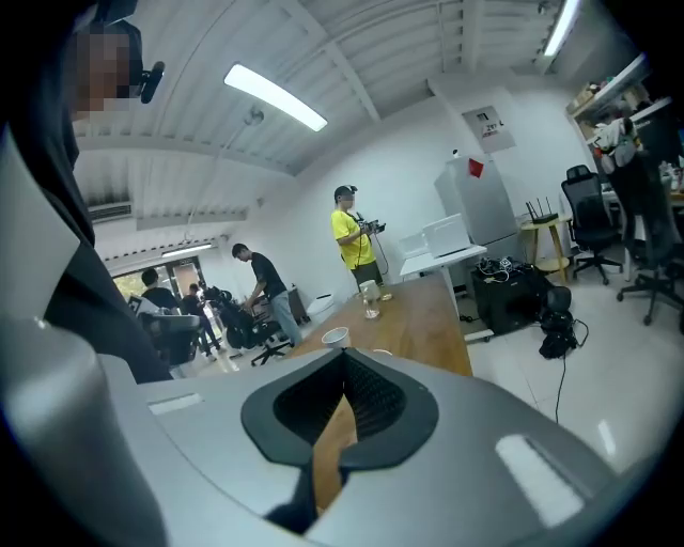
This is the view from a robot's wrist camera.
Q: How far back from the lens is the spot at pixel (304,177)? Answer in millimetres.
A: 2594 millimetres
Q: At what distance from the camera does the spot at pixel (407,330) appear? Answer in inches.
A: 17.6 inches
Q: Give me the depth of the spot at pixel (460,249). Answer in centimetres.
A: 100.2 centimetres
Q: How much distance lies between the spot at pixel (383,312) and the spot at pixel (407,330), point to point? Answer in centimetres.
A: 20.4 centimetres
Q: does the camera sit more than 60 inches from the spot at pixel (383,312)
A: Nope
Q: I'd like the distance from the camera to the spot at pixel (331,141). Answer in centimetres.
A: 219.8 centimetres
